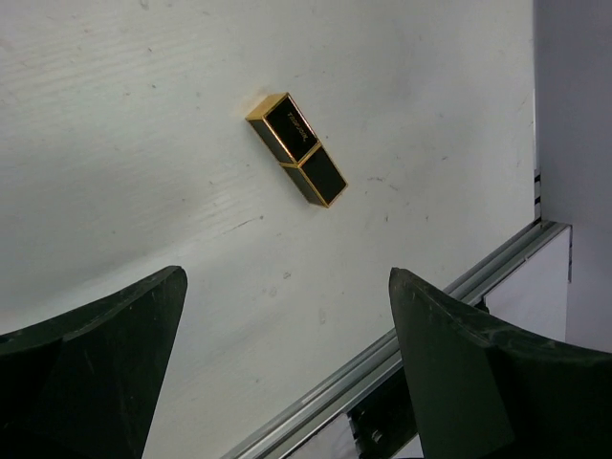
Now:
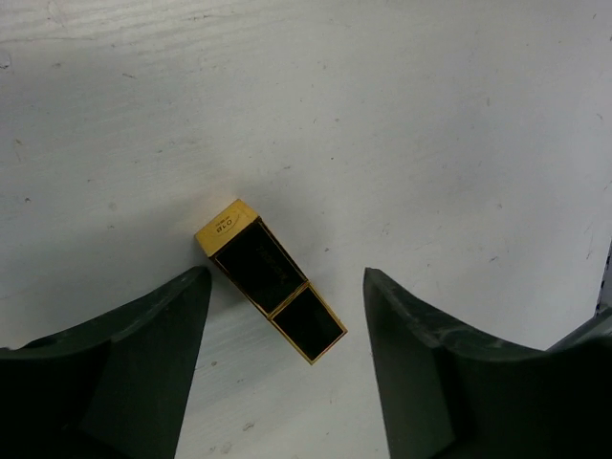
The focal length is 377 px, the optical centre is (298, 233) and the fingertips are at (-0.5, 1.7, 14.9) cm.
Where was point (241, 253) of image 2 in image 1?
[279, 117]
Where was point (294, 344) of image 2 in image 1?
[315, 189]
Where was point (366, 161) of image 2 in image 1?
[345, 75]
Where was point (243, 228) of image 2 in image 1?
[279, 99]
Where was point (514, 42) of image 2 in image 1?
out of view
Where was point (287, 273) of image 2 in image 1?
[307, 133]
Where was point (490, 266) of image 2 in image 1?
[442, 163]
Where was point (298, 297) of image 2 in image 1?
[315, 152]
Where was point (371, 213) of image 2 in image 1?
[353, 113]
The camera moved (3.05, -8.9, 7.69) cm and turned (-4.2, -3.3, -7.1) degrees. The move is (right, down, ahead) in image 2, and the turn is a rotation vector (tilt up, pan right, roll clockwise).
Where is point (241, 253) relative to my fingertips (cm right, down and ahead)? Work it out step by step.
In image 1: (279, 117)
Lens distortion: small
Without the rotation = (279, 117) rotated by (4.2, 3.3, 7.1) degrees = (317, 86)
Disparity in y = 86 − 253 = -167 px
Pixels from centre = 86 − 233 = -147 px
Depth = (focal length × move down − pixels from centre × move ahead) / disparity = (377 × (-8.9) − (-147) × 7.69) / (-167) = (-3355.3 − (-1130.43)) / (-167) = -2224.87 / (-167) = 13.3 cm
Right of the camera = (x − centre x) × depth / focal length = (241 − 298) × 13.3 / 377 = -2.0 cm
Down from the camera = (y − centre y) × depth / focal length = (253 − 233) × 13.3 / 377 = 0.7 cm
From the fingertips = (right, down, depth) − fingertips = (-2.0, 0.7, 13.3) − (-0.5, 1.7, 14.9) = (-1.5, -1.0, -1.6) cm
Between the fingers? maybe
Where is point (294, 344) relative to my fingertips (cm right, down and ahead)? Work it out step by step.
In image 1: (315, 189)
Lens distortion: small
Without the rotation = (315, 189) rotated by (4.2, 3.3, 7.1) degrees = (344, 164)
Disparity in y = 164 − 344 = -180 px
Pixels from centre = 164 − 233 = -69 px
Depth = (focal length × move down − pixels from centre × move ahead) / disparity = (377 × (-8.9) − (-69) × 7.69) / (-180) = (-3355.3 − (-530.61)) / (-180) = -2824.69 / (-180) = 15.7 cm
Right of the camera = (x − centre x) × depth / focal length = (294 − 298) × 15.7 / 377 = -0.2 cm
Down from the camera = (y − centre y) × depth / focal length = (344 − 233) × 15.7 / 377 = 4.6 cm
From the fingertips = (right, down, depth) − fingertips = (-0.2, 4.6, 15.7) − (-0.5, 1.7, 14.9) = (0.3, 2.9, 0.8) cm
Between the fingers? no
